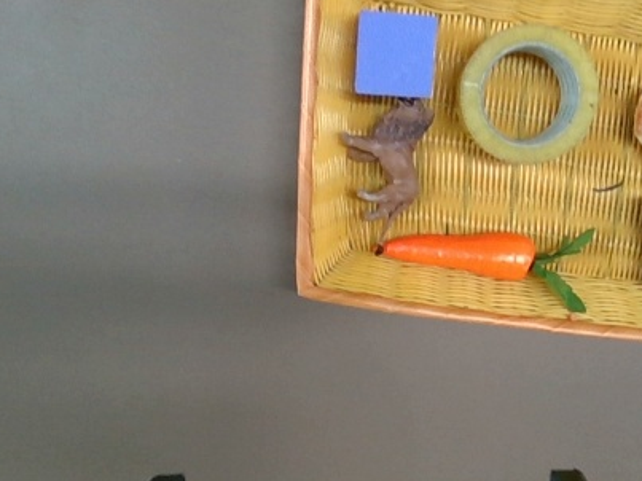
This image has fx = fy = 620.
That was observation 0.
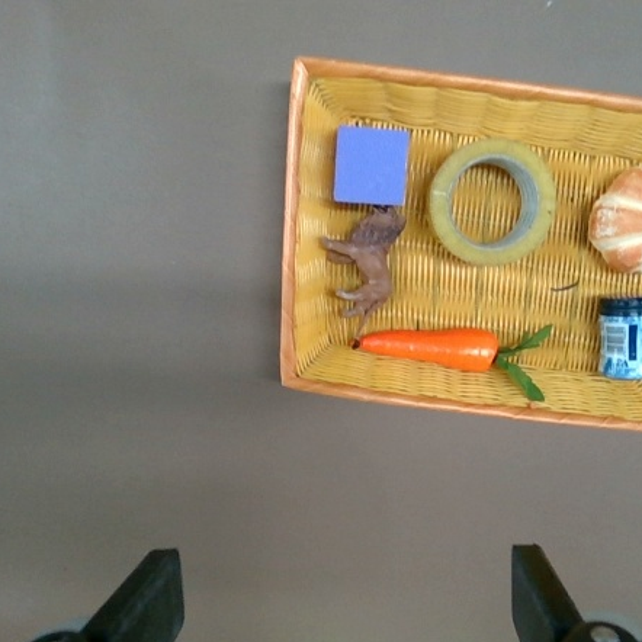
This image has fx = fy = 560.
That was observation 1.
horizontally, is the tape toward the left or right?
right
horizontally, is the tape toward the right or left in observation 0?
right
